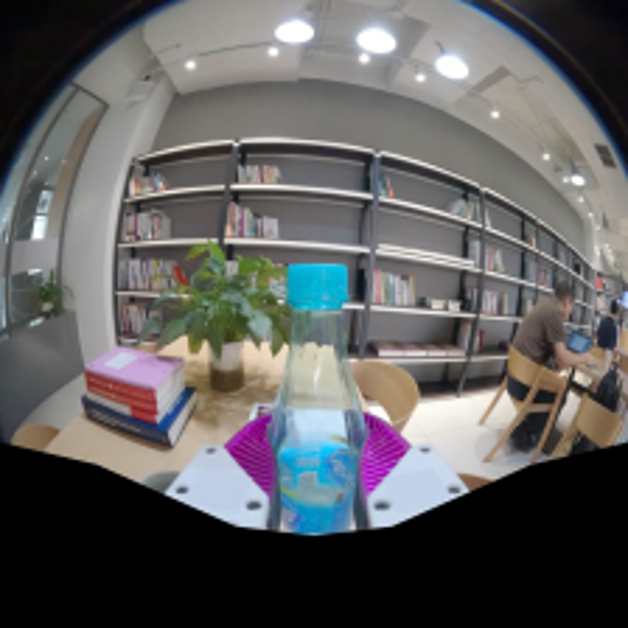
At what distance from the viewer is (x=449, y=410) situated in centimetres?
178.0

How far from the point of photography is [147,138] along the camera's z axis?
1465 mm

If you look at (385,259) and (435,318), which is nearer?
(385,259)

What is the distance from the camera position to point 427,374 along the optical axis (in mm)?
2299

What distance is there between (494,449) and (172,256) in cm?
291.2

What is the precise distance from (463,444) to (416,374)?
1.028 meters

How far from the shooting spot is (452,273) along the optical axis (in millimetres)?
2100

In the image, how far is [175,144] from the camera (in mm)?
1661

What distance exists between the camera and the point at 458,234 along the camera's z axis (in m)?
2.020

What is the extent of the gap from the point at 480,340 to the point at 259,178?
254.2 cm

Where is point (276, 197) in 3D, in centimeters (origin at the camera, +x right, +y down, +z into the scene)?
(-32.2, -95.6, 185.5)

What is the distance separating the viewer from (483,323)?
2259 mm

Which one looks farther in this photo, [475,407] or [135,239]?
[475,407]

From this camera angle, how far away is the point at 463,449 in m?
1.246

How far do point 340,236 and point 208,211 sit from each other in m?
1.159

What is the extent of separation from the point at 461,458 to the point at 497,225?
2388 millimetres

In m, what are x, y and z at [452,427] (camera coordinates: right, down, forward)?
(1.075, 0.893, 1.535)

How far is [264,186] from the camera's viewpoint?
158.3 centimetres

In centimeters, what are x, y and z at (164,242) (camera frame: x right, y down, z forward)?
(-118.7, -55.6, 160.2)

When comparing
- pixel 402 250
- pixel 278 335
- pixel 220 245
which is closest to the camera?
pixel 278 335

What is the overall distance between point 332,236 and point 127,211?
6.391ft

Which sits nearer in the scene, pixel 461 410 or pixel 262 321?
pixel 262 321

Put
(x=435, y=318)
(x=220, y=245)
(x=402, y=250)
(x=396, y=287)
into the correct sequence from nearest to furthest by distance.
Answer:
(x=220, y=245) → (x=402, y=250) → (x=396, y=287) → (x=435, y=318)
